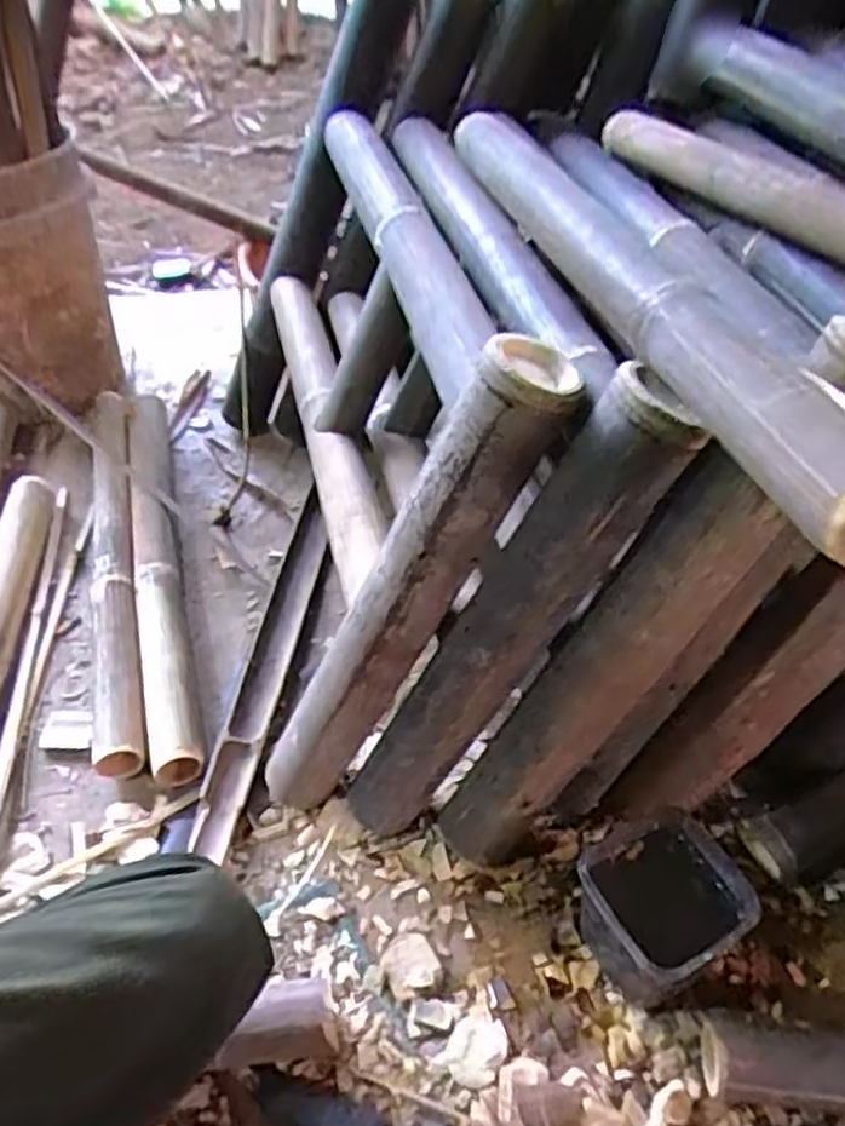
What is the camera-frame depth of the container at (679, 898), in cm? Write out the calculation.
Edges: (592, 955), (720, 846)
Actual size across the view ≈ 14.1 cm
Size in the image = √((720 − 592)² + (955 − 846)²) = 168 px
Focal length ≈ 840 px
Depth = focal length × actual size / size in the image = 840 × 14.1 / 168 = 70.5 cm
